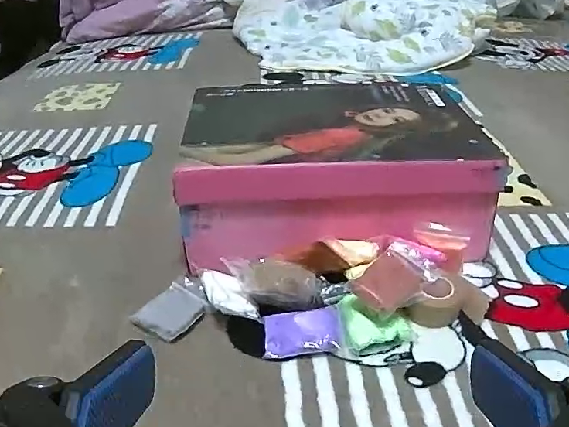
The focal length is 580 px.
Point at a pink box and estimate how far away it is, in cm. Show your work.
Pixel: (281, 167)
Edges: (173, 180), (506, 166)
Apparent span = sqrt((506 - 173)^2 + (180 - 166)^2) = 333 px
True span ≈ 28.3 cm
Distance = focal length * true span / apparent span = 580 * 28.3 / 333 = 49.3 cm
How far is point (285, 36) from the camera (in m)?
1.213
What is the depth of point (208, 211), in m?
0.474
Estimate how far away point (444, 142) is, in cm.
50.9
